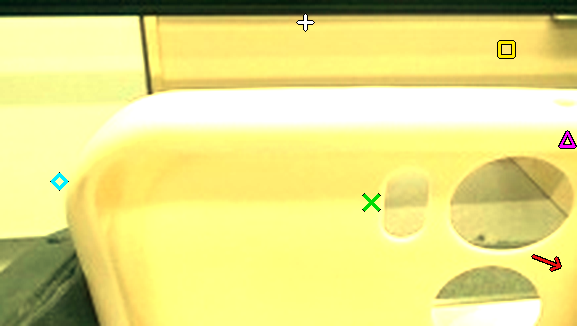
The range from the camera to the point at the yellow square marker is 4.6 ft.
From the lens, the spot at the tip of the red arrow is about 0.3 ft away.
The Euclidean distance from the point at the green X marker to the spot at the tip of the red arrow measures 0.1 ft.
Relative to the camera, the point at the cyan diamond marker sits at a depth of 4.5 ft.
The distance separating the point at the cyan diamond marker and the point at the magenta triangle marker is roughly 4.7 ft.
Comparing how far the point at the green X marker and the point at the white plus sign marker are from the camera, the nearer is the point at the green X marker.
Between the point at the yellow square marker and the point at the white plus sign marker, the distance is 1.6 ft.
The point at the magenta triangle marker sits 0.2 ft from the camera.
